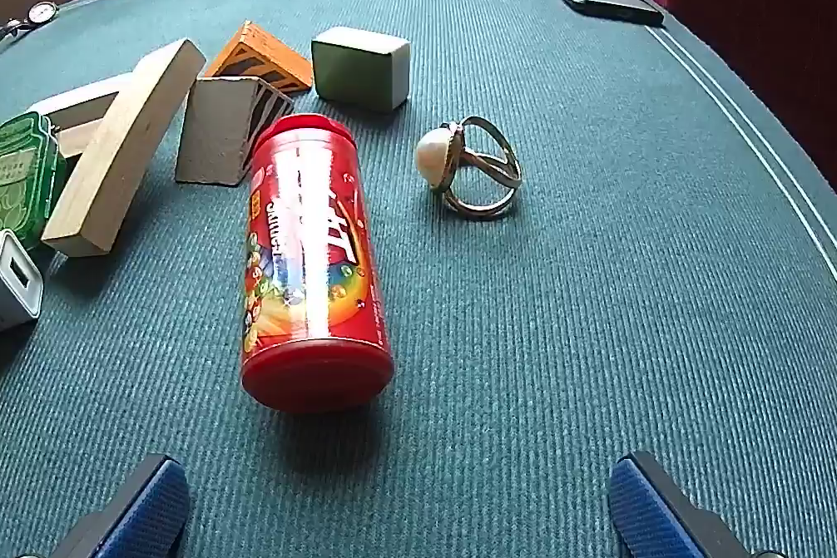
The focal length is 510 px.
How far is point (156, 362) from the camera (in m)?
0.134
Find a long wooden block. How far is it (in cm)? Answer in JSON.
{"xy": [124, 150], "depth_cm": 15.0}
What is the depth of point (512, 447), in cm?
11.9
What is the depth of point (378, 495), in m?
0.112
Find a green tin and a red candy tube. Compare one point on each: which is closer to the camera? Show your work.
Green tin: at (12, 177), depth ~ 15.0 cm
Red candy tube: at (310, 257), depth ~ 11.8 cm
Comparison: 11.8 < 15.0
Answer: red candy tube
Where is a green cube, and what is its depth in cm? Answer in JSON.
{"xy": [360, 67], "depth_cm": 19.7}
